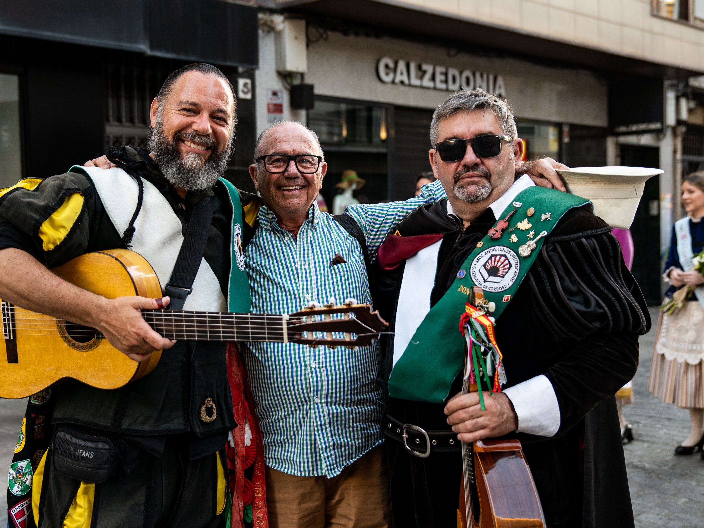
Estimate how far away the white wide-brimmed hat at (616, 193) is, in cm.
249.2
